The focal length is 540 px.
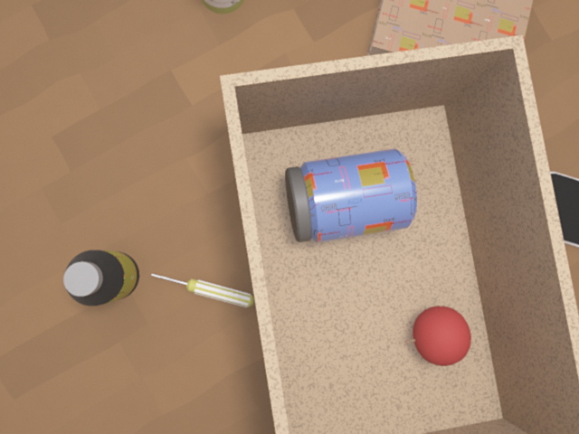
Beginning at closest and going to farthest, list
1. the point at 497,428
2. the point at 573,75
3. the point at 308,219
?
1. the point at 308,219
2. the point at 497,428
3. the point at 573,75

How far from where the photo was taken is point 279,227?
23.59 inches

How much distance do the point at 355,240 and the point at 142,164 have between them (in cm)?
25.3

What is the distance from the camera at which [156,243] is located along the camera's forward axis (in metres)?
0.592

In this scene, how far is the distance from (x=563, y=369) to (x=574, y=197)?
24.1 cm

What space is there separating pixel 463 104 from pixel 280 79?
232 mm

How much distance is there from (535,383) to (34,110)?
591mm

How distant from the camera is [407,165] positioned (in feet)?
1.750

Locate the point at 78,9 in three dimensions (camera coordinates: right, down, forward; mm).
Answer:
(-239, -235, 608)

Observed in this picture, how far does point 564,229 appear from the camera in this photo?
2.019ft

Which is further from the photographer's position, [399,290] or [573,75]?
[573,75]

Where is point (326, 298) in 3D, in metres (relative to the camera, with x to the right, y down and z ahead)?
(0.041, 0.091, 0.596)

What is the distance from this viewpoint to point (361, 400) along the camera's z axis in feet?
1.933

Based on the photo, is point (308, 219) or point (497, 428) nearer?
point (308, 219)

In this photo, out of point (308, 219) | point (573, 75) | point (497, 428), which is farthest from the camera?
point (573, 75)

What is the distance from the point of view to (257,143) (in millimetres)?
606

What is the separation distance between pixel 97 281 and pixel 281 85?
235 millimetres

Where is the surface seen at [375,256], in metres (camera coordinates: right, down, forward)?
(0.097, 0.044, 0.604)

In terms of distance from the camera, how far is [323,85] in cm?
47.5

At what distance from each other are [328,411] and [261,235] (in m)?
0.206

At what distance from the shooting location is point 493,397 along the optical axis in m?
0.599

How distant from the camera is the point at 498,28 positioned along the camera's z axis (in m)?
0.608

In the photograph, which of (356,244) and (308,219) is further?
(356,244)
